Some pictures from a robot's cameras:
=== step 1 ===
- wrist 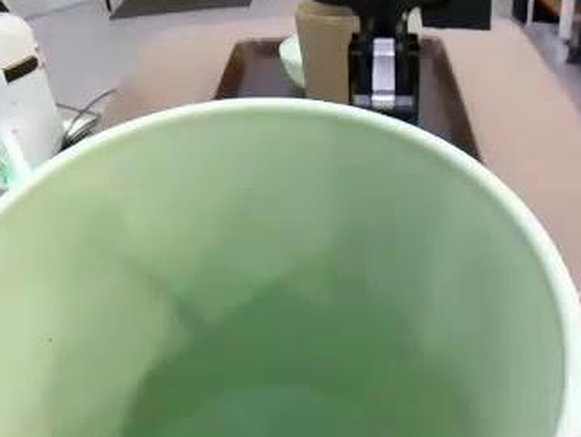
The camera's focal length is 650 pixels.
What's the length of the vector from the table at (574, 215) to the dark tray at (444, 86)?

~271 mm

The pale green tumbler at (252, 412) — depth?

Looks like 159 mm.

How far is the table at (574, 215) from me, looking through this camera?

Estimated at 562 mm.

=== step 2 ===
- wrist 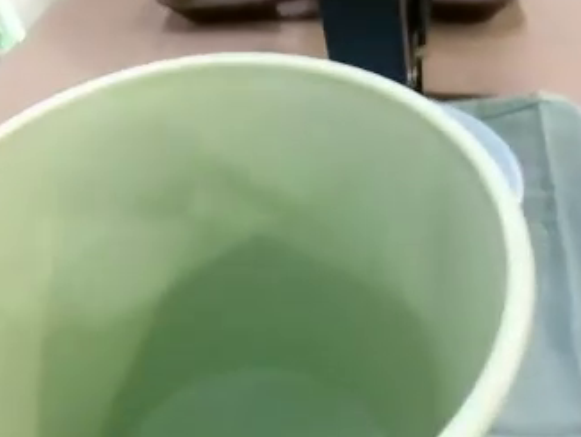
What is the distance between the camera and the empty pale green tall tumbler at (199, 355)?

Estimated at 149 mm.

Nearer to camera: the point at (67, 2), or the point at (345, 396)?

I'd say the point at (345, 396).

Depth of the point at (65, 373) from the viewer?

124 mm or so.

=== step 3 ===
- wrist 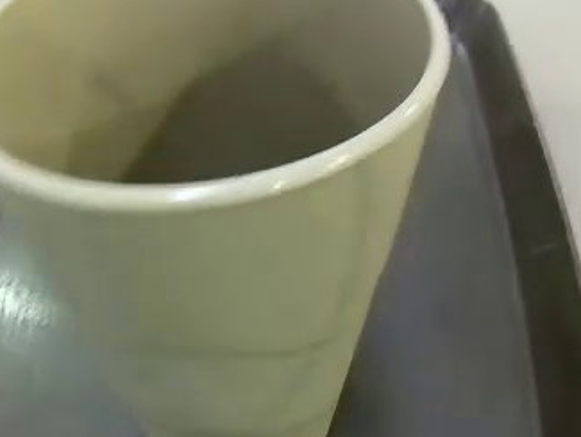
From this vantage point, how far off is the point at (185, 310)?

Roughly 102 mm.

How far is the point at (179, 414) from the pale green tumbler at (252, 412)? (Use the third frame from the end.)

That's roughly 19 mm.

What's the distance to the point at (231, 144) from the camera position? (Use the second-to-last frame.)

Roughly 121 mm from the viewpoint.

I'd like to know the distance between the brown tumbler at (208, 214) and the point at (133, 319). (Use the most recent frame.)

Close to 33 mm.

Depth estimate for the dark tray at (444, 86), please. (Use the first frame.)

The camera is 771 mm from the dark tray at (444, 86).

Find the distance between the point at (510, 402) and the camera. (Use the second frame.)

It's about 222 mm away.

